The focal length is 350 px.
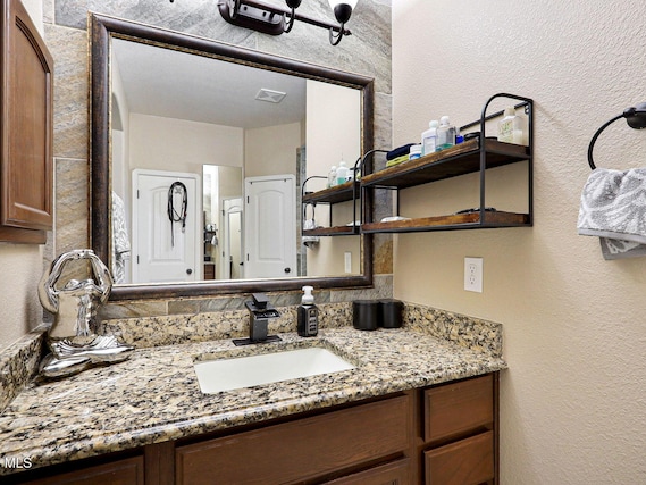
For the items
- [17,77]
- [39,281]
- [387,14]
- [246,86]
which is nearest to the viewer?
[17,77]

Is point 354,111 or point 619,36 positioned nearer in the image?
point 619,36

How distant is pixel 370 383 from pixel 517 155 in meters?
0.79

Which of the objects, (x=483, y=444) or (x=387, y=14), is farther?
(x=387, y=14)

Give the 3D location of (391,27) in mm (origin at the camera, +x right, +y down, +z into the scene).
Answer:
(331, -1047, 1718)

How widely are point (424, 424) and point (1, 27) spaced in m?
1.48

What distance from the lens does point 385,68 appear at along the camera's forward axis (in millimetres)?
1705

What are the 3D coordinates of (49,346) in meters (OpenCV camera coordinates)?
(-0.82, 0.31, 1.03)

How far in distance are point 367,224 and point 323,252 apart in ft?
0.84

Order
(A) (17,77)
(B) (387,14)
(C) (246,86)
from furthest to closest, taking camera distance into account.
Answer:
(B) (387,14), (C) (246,86), (A) (17,77)

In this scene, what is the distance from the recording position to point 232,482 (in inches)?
32.1

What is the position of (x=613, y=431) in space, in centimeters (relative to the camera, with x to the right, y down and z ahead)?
(73, 47, 90)

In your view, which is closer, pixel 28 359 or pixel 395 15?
pixel 28 359

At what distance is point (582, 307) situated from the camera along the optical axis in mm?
957

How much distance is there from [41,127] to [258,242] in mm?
794

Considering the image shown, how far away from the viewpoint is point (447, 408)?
110 cm

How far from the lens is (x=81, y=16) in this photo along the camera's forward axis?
1.19 meters

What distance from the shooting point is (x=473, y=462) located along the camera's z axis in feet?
3.82

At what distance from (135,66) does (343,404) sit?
1.36 meters

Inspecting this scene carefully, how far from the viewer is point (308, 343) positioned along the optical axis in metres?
1.36

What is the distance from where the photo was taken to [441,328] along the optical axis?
1.41m

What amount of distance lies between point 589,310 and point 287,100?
1.31 metres

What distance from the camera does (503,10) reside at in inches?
46.9
